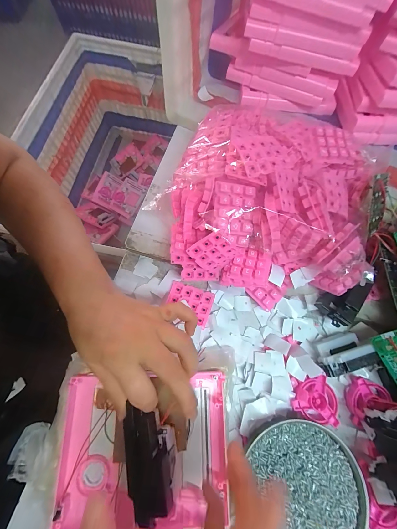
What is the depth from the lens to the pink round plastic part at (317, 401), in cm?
26.6
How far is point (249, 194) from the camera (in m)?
0.241
